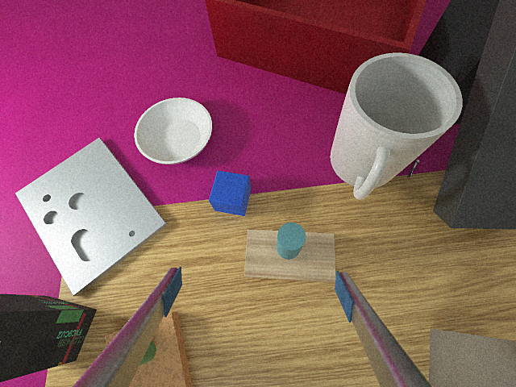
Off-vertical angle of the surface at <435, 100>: 2 deg
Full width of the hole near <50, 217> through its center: 1.7 cm
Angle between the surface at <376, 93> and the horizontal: 87 deg
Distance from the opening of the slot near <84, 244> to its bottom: 0.6 cm
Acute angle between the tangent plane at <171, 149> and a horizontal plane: 0 deg
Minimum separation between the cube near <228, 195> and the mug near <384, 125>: 9.8 cm
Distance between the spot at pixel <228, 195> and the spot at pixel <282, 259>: 8.6 cm
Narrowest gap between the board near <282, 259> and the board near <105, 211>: 9.2 cm
